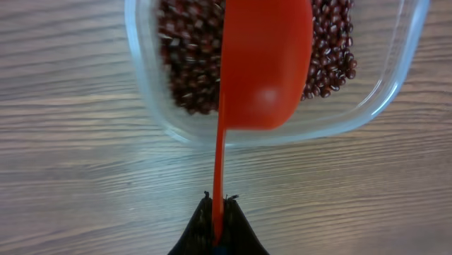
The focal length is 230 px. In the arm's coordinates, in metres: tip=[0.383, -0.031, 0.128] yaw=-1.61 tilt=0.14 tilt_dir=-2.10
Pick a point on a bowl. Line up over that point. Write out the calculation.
Bowl: pixel (386, 20)
Going straight down, the gripper lands at: (206, 96)
Gap right in the picture ≈ 0.156 m
Gap up in the picture ≈ 0.064 m
Picture right, in the arm's axes = (cos(yaw), sin(yaw)) = (cos(-1.61), sin(-1.61)) = (-0.039, -0.999)
Picture up, in the arm's axes = (-sin(yaw), cos(yaw)) = (0.999, -0.039)
Move = gap right × picture right + gap up × picture up = 0.156 × (-0.039, -0.999) + 0.064 × (0.999, -0.039) = (0.058, -0.158) m
Target = tip + move = (0.383, -0.031) + (0.058, -0.158) = (0.441, -0.189) m
Distance to move = √(0.058² + (-0.158)²) = 0.168 m
Lined up before the move (within 0.02 m)? 0.168 ≥ 0.02, so no
